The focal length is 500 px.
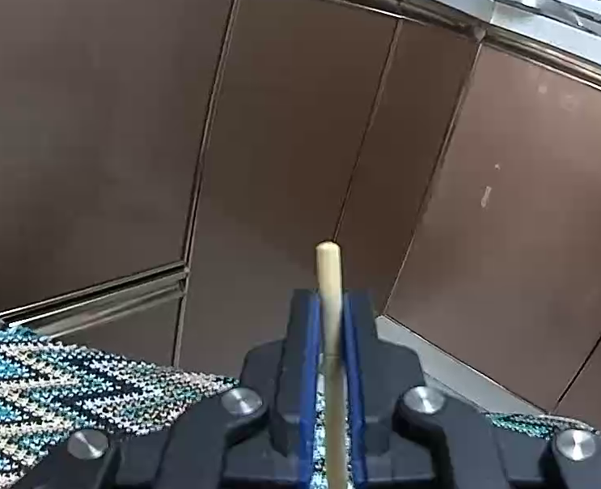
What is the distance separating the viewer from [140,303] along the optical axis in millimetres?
506

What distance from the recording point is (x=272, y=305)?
2.380 ft

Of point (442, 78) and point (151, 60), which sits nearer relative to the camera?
point (151, 60)

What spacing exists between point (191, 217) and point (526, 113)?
2.073ft

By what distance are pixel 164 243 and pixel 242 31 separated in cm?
22.1

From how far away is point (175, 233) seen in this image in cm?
49.8

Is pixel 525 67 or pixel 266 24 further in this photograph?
pixel 525 67

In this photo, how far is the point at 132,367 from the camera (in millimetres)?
329

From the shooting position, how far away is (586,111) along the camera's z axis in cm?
73.3

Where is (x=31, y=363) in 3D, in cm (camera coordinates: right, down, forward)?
(-18.4, 8.7, 29.9)

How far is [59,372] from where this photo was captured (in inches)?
11.92

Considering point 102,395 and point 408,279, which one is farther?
point 408,279

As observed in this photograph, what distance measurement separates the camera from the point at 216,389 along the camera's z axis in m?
0.33

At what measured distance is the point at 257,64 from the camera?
0.46 metres

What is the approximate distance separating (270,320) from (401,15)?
474 mm

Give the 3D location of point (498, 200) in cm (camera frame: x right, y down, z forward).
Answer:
(37.2, -7.7, 88.2)

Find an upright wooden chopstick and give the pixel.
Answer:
(332, 406)

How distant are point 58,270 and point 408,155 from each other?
0.60 metres
